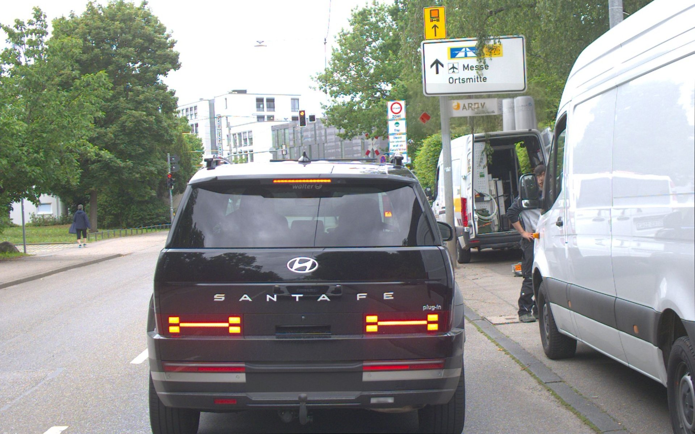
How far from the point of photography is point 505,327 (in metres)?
13.9

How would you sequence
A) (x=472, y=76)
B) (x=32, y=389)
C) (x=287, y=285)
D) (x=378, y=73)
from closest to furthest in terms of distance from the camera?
(x=287, y=285) → (x=32, y=389) → (x=472, y=76) → (x=378, y=73)

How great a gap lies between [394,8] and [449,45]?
140ft

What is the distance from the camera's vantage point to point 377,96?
63.4m

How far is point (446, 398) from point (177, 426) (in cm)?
166

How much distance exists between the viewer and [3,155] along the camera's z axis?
110 feet

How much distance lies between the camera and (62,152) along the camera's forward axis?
3674 centimetres

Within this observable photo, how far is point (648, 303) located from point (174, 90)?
5453 centimetres

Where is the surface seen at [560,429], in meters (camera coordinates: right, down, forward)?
(1.40, 1.40, 8.06)

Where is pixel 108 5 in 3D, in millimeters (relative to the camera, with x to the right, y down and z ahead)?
(-11651, -10169, 61147)

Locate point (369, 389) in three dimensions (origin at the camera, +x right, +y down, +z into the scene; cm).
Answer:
(13, 94, 663)

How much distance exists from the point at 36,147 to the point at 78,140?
1.83 metres

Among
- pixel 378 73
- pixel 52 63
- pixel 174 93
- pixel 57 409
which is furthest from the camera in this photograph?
pixel 378 73

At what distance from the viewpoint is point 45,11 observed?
35408 mm

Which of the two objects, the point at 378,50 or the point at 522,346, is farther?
the point at 378,50

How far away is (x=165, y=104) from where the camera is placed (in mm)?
59967

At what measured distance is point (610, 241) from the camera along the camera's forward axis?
325 inches

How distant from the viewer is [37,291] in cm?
2351

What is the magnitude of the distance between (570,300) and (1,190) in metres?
26.5

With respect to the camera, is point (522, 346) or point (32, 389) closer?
point (32, 389)

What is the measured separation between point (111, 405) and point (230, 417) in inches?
78.0

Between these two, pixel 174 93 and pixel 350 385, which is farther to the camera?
pixel 174 93

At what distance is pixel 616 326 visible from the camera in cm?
827
